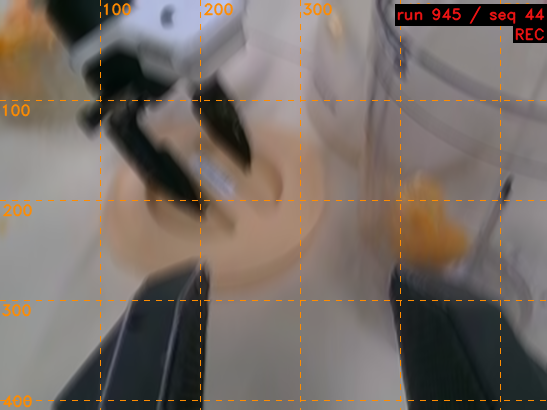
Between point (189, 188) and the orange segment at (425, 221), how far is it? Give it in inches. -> 6.6 inches
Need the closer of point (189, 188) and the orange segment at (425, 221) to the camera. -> The orange segment at (425, 221)
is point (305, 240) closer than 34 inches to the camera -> Yes
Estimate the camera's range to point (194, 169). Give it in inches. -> 14.5 inches
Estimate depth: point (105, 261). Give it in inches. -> 13.6 inches
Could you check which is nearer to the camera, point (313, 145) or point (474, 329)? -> Point (474, 329)
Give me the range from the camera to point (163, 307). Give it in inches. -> 3.0 inches
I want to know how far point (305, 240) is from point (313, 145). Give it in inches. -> 3.4 inches
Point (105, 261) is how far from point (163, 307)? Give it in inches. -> 11.1 inches
